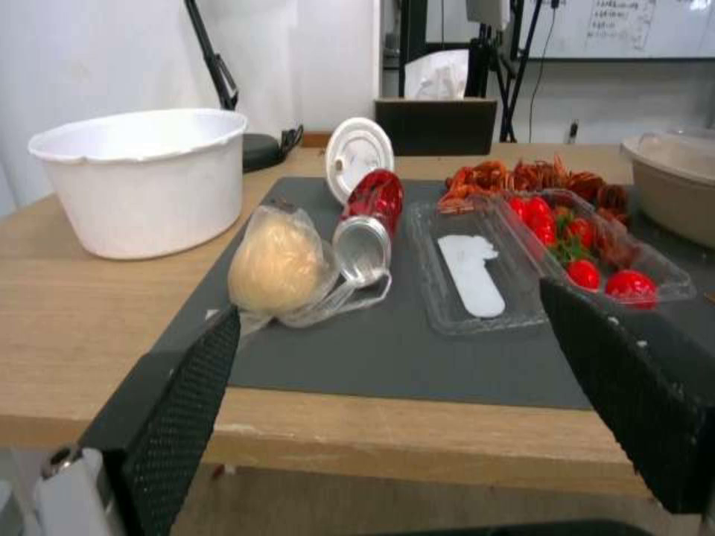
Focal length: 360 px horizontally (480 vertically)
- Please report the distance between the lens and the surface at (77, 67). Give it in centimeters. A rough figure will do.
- Looks like 79 cm.
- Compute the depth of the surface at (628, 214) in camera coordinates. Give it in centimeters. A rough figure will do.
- I'd estimate 44 cm.
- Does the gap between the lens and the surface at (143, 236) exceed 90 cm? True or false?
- false
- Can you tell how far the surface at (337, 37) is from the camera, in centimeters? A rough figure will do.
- Roughly 71 cm.
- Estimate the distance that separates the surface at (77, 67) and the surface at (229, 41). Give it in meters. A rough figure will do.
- 0.35 m or so.
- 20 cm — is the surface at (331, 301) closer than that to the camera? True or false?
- false
